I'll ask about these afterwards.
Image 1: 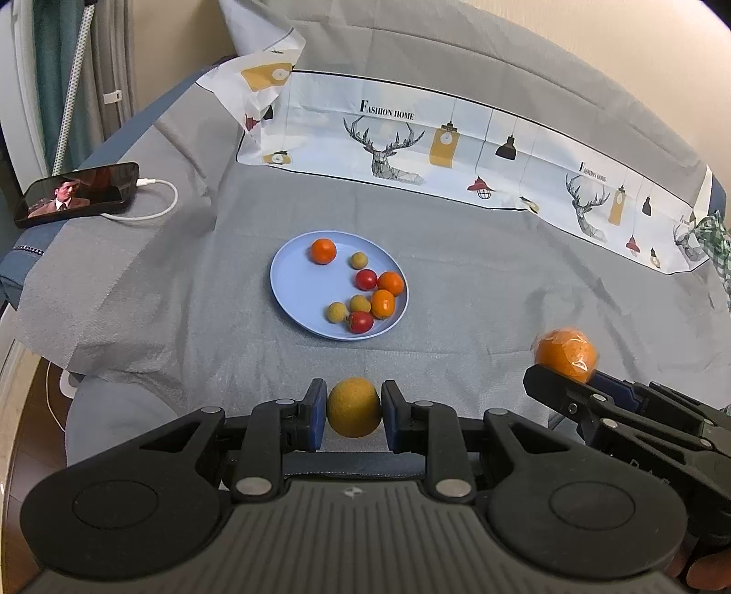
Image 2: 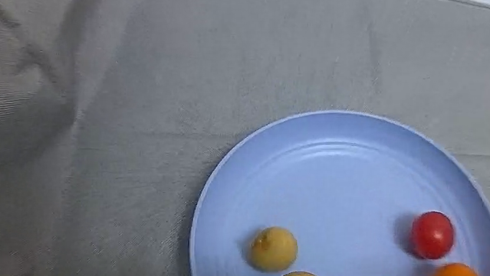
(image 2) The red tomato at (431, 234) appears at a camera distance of 25.9cm.
